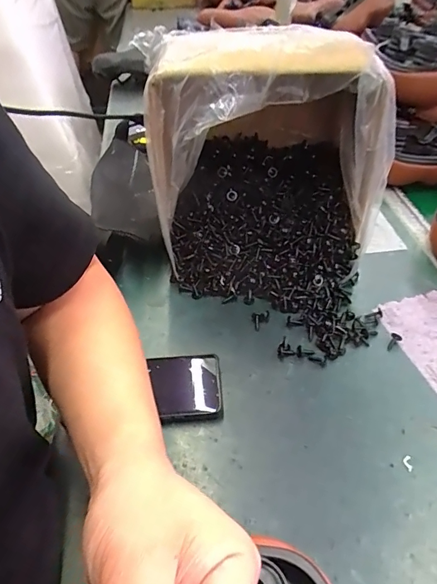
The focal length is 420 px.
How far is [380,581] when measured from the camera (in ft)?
1.067

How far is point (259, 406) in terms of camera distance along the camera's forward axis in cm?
44.5

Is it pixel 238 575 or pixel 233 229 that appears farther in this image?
pixel 233 229

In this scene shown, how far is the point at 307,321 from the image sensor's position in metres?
0.515

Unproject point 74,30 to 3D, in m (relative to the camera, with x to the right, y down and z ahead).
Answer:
(-0.726, -1.317, 2.127)

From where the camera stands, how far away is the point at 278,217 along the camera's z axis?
1.914ft

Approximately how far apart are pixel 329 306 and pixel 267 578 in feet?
1.102

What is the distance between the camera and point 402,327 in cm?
51.2

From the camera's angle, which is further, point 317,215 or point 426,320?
point 317,215

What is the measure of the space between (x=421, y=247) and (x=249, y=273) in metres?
0.272

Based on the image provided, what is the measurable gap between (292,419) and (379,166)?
0.999 feet

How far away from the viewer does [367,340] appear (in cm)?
49.4

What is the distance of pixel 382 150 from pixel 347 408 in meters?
0.298

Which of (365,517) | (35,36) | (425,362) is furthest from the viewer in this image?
(35,36)

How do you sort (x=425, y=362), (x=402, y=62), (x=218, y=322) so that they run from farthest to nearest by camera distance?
(x=402, y=62)
(x=218, y=322)
(x=425, y=362)

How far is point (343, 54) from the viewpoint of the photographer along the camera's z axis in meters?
0.427

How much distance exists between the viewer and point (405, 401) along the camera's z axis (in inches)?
17.02

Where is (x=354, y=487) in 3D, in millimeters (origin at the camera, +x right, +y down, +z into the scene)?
(123, 176, 379)

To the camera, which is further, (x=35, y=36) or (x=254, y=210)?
(x=35, y=36)

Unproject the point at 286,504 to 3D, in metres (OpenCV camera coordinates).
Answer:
(0.061, 0.189, 0.374)

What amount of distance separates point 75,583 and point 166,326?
0.898 feet

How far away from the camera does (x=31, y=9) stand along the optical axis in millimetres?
1194

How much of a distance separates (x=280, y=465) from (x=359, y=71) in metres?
0.407
